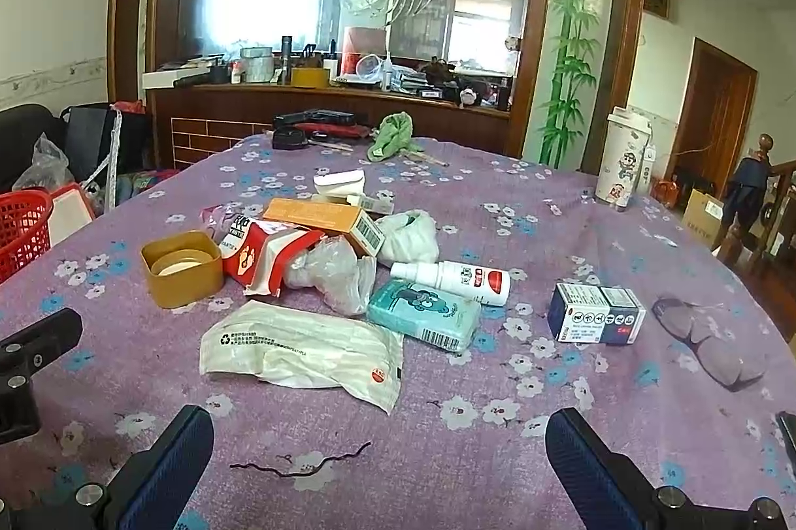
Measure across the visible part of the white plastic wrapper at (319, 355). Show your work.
Physical size ~ 12.4 cm
Edge pixels: (207, 331), (402, 373)
Apparent size = sqrt((402 - 207)**2 + (373 - 331)**2) = 199 px
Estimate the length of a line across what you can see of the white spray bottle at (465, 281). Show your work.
Physical size ~ 10.0 cm
Edge pixels: (391, 267), (509, 290)
Apparent size = sqrt((509 - 391)**2 + (290 - 267)**2) = 120 px
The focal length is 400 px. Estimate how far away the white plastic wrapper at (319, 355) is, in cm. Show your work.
Depth = focal length * physical size / apparent size = 400 * 12.4 / 199 = 24.9 cm
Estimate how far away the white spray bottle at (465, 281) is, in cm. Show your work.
Depth = focal length * physical size / apparent size = 400 * 10.0 / 120 = 33.3 cm
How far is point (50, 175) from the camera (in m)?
0.877
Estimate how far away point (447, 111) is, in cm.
92.9
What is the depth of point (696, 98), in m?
3.074
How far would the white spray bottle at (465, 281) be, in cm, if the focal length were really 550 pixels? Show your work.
Depth = focal length * physical size / apparent size = 550 * 10.0 / 120 = 45.8 cm
